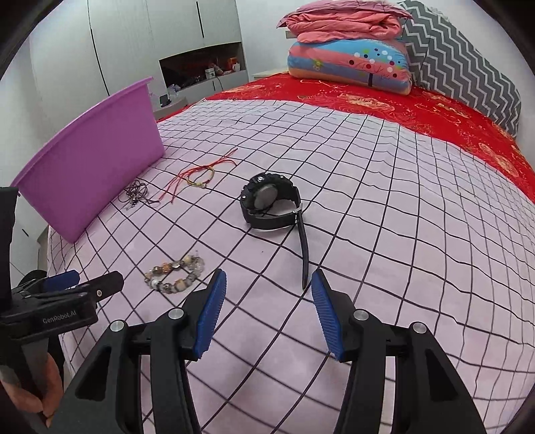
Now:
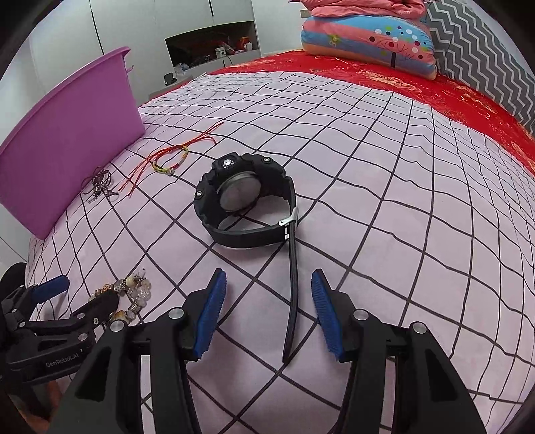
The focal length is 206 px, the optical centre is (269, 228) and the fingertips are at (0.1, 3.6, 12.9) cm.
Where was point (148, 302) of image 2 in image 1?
[202, 273]
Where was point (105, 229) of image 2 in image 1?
[153, 227]
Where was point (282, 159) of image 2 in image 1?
[287, 176]
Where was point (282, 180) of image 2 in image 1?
[291, 188]
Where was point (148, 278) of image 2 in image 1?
[201, 257]
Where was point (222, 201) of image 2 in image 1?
[255, 202]
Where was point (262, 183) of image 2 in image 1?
[278, 191]
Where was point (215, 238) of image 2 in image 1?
[252, 225]
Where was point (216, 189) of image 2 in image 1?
[253, 194]
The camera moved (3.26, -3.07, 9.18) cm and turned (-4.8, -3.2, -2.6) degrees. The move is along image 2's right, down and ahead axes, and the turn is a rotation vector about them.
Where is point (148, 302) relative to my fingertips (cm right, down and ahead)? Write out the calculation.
In image 1: (202, 273)
Lens distortion: too large to triangulate
Depth ≈ 12.7 cm
Right of the camera ≈ -9.0 cm
Down from the camera ≈ 5.6 cm
Offset = (right, down, depth) − fingertips = (-9.0, 5.6, 12.7) − (0.1, 3.6, 12.9) = (-9.1, 2.0, -0.2) cm
Would closing now pinch that exact spot? no
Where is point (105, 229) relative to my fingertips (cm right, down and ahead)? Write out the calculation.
In image 1: (153, 227)
Lens distortion: too large to triangulate
Depth ≈ 17.4 cm
Right of the camera ≈ -18.1 cm
Down from the camera ≈ 0.2 cm
Offset = (right, down, depth) − fingertips = (-18.1, 0.2, 17.4) − (0.1, 3.6, 12.9) = (-18.2, -3.4, 4.5) cm
Would closing now pinch that exact spot? no
